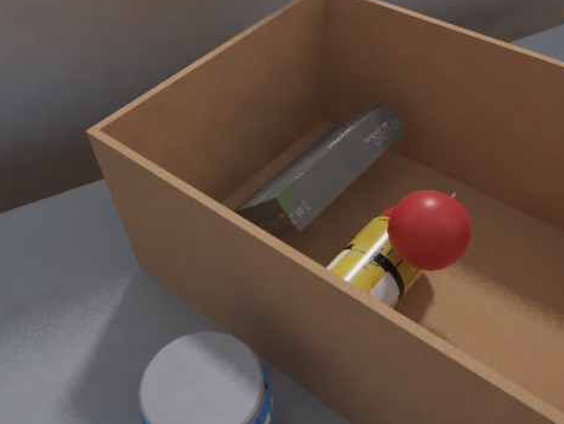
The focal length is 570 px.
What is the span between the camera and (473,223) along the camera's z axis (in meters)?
0.583

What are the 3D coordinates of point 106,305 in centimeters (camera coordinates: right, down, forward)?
(-16.6, 8.8, 54.2)

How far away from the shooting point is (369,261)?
0.473m

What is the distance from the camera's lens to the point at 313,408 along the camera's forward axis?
1.508 ft

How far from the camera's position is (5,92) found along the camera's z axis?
0.634m

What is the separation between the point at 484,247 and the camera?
56.1cm

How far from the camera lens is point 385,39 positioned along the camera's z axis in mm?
579

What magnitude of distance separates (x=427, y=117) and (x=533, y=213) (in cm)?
14.6

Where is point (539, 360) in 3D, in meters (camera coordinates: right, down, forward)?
(0.217, 0.125, 0.474)

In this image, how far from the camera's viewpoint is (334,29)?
2.021 ft

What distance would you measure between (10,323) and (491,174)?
49.3cm

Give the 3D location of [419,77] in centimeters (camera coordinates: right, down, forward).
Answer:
(13.8, -13.4, 57.9)

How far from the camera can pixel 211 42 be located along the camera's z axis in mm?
703

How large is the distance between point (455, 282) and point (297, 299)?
0.713 feet

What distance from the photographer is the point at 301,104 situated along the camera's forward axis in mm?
657
